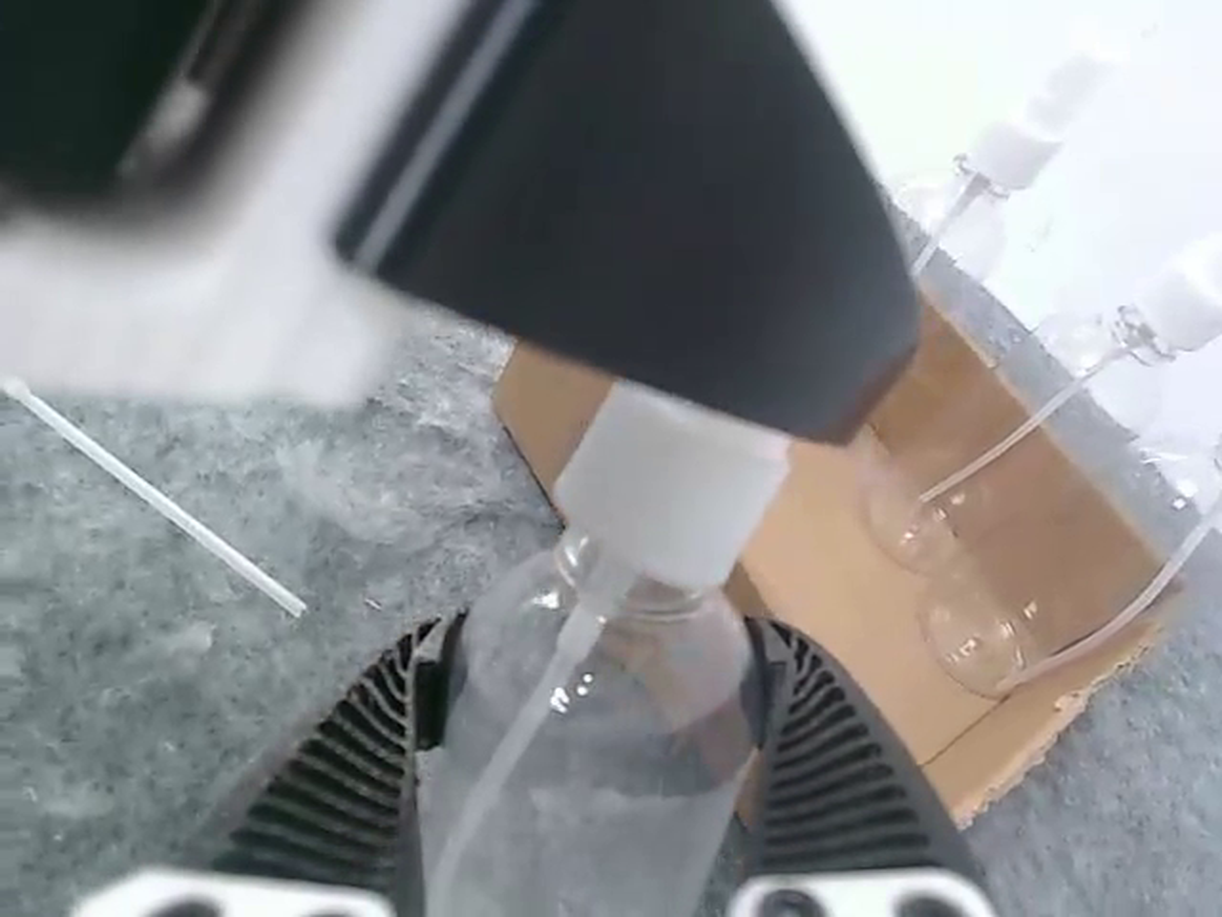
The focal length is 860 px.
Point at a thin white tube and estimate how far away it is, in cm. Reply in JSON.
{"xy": [48, 415], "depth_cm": 20.5}
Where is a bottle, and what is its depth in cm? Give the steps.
Location: (600, 740)
Edges: (463, 631), (753, 708)
Apparent size = √((753 − 463)² + (708 − 631)²) = 300 px
True size ≈ 4.0 cm
Distance = focal length × true size / apparent size = 860 × 4.0 / 300 = 11.5 cm
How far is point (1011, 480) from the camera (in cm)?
30.0
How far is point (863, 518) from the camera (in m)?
0.308
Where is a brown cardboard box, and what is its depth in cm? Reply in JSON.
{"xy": [812, 572], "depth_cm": 28.2}
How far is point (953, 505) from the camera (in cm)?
31.8
